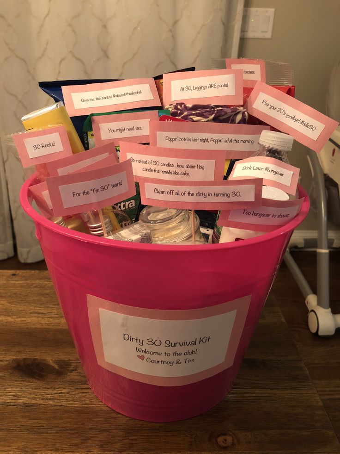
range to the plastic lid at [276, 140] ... 23 in
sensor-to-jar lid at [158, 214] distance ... 28 in
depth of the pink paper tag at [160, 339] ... 22 in
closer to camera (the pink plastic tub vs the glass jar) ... The pink plastic tub
